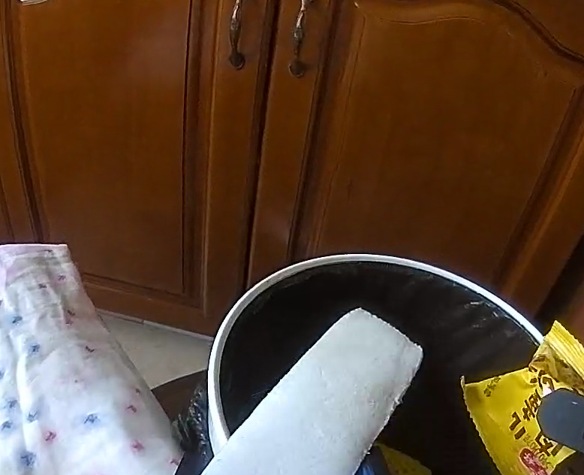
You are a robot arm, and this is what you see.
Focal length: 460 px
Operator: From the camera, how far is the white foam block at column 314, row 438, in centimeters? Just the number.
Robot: 10.9
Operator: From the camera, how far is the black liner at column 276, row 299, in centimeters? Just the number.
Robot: 26.3
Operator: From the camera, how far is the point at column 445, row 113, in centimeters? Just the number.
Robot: 53.1
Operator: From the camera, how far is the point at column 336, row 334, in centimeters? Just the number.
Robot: 14.3
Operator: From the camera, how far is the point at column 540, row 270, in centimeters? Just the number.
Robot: 62.1
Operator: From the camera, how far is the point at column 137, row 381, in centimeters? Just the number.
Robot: 24.5
